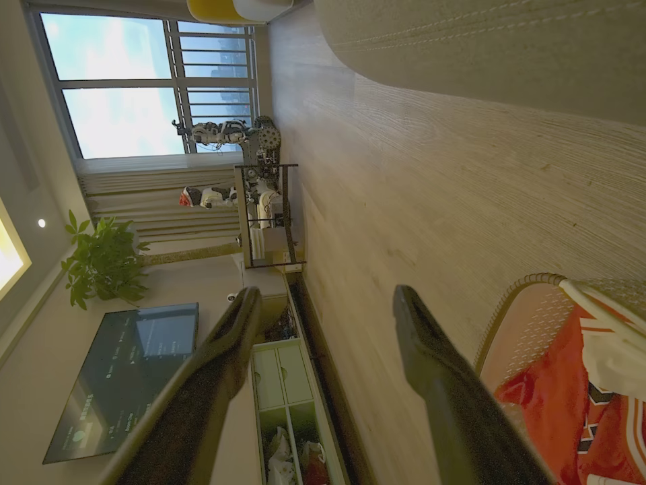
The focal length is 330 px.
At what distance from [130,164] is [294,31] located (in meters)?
2.472

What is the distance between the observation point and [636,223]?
39.5 centimetres

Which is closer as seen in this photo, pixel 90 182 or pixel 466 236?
pixel 466 236

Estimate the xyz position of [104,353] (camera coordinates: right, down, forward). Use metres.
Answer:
(-1.619, 0.824, 2.483)

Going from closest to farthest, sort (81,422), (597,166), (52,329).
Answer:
1. (597,166)
2. (81,422)
3. (52,329)

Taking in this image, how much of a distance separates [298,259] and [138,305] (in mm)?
1579

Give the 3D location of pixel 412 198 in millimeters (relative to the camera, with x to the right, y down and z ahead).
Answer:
(243, -118, 912)

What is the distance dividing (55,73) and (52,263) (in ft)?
6.223

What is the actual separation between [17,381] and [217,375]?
3.331 metres

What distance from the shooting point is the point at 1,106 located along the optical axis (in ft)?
9.632

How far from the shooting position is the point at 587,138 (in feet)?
1.443

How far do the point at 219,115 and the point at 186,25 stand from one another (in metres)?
0.882

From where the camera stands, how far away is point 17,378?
7.929ft

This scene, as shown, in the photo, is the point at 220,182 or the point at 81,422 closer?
the point at 81,422

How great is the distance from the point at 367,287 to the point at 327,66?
1.018 meters

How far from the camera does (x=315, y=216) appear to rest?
212.6cm

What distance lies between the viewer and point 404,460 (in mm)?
1187

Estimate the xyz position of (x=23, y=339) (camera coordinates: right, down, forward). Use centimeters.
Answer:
(-248.6, 80.7, 273.8)

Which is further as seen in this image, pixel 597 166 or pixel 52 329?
pixel 52 329

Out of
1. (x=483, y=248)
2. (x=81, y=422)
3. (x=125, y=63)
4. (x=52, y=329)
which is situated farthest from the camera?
(x=125, y=63)

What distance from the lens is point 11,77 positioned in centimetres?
294.2

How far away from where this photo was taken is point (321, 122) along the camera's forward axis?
1.751 m

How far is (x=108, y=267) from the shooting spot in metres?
3.124
